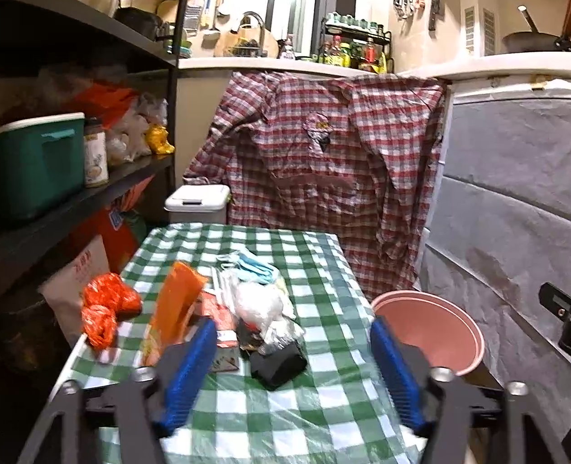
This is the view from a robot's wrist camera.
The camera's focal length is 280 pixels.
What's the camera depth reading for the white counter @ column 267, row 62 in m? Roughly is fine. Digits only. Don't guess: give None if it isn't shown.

0.89

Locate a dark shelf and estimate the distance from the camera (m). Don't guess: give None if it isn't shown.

column 67, row 206, 0.39 m

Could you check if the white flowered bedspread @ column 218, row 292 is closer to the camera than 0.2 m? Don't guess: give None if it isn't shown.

None

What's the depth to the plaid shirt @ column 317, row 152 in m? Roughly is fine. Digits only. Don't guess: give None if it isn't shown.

0.92

